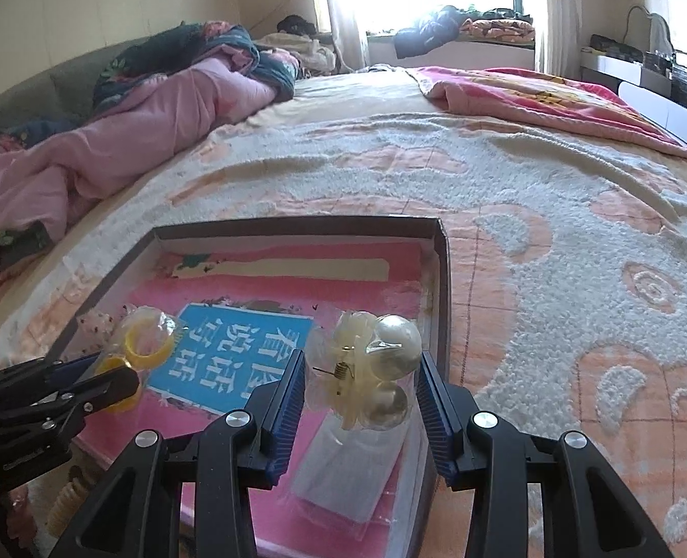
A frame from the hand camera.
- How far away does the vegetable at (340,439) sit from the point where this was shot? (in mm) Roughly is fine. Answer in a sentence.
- I can't find the vegetable in this picture.
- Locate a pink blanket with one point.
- (533,93)
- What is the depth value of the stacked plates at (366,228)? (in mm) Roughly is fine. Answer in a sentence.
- I don't see the stacked plates anywhere in the frame.
